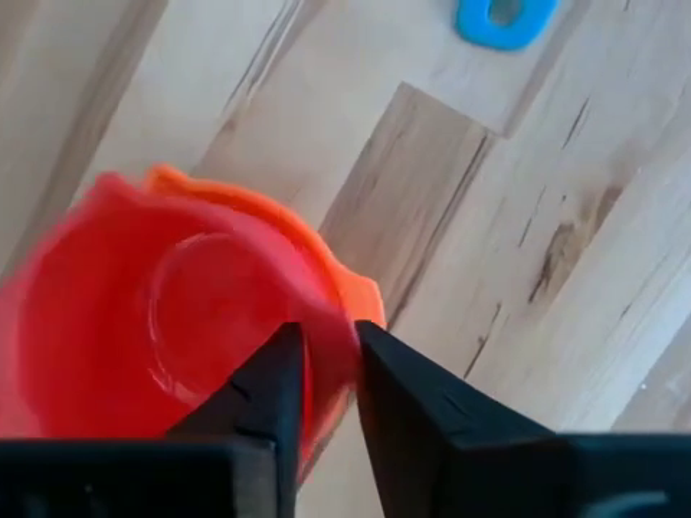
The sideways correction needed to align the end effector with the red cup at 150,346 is 0.056m to the left.
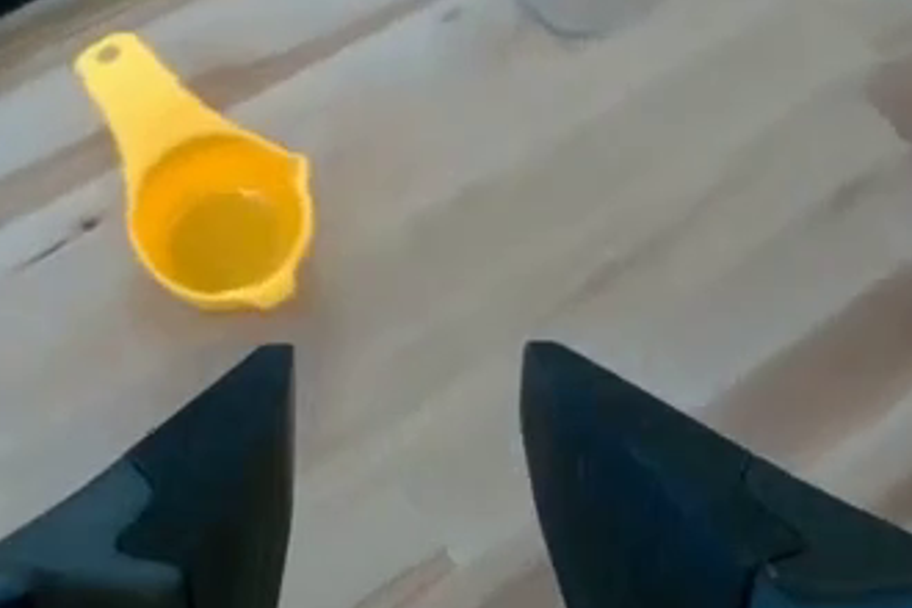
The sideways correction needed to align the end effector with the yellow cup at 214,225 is 0.065m to the left.
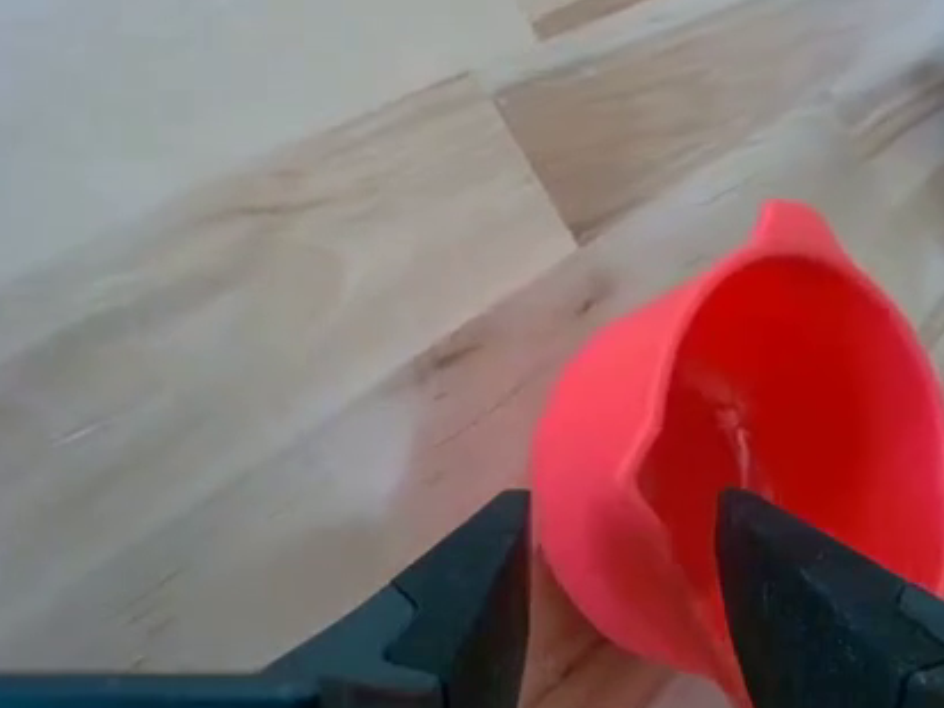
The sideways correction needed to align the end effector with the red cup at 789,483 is 0.040m to the right.
